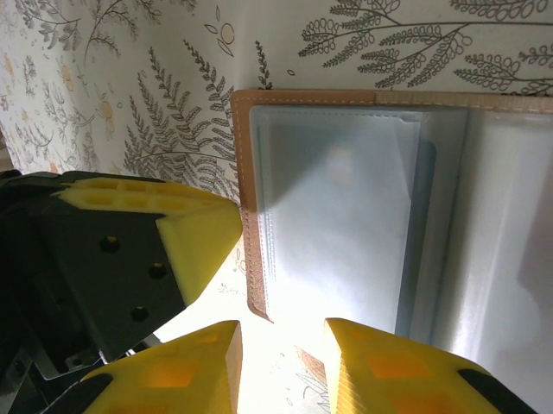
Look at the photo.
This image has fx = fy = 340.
nearer of pixel (281,47) and pixel (122,99) = pixel (281,47)
distance from camera to pixel (182,214) = 11.4 centimeters
farther from viewpoint pixel (16,15) vs pixel (511,328) = pixel (16,15)
pixel (218,204) ↔ pixel (145,16) distance = 10.1 centimeters
Euclidean distance pixel (16,15) to pixel (281,47) = 27.3 centimeters
pixel (145,16) distance from viewpoint = 15.7 centimeters
depth reading for pixel (218,204) = 13.1 centimeters
